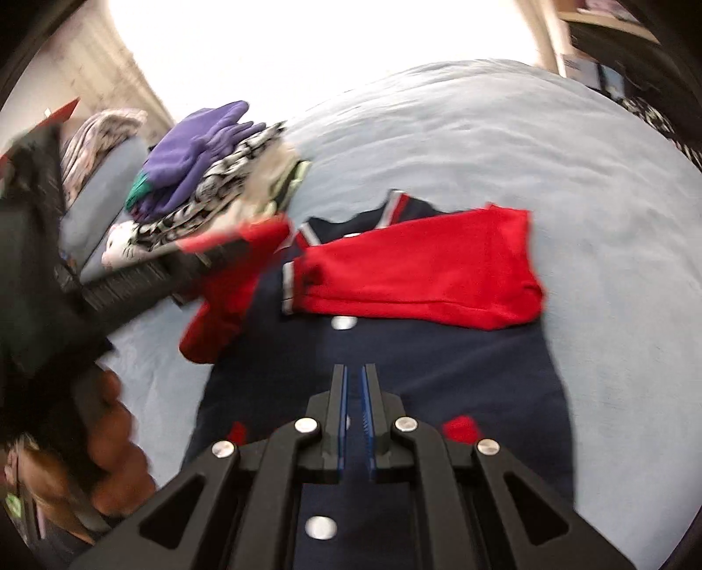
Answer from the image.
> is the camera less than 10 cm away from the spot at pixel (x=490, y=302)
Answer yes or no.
No.
